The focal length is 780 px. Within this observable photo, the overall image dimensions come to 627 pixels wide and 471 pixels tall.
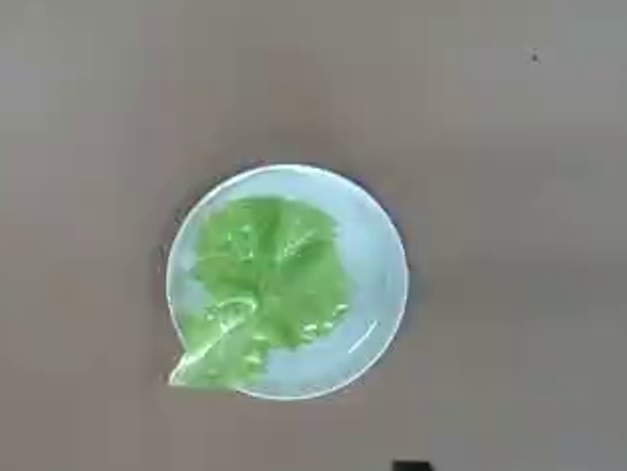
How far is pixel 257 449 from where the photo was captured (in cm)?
64.7

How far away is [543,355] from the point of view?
66.2 centimetres

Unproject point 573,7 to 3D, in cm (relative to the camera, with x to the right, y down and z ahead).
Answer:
(19.6, -17.4, 61.7)

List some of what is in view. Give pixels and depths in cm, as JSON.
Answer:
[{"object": "lettuce", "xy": [259, 279], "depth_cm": 61.2}]

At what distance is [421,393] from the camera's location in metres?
0.66

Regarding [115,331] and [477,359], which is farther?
[477,359]

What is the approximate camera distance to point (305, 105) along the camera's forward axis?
60.5 cm

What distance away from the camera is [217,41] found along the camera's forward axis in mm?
588

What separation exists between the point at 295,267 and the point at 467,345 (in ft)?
0.51

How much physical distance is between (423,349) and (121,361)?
24.6 centimetres

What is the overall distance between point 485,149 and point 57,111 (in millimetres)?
335

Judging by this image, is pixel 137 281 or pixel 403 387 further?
pixel 403 387

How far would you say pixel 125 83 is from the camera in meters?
0.58

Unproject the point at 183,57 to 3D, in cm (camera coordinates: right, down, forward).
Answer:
(-10.0, -13.7, 58.7)

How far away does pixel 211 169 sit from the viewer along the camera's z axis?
1.982 ft

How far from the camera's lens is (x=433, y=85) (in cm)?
61.4

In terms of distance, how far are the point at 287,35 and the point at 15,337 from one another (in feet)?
1.06
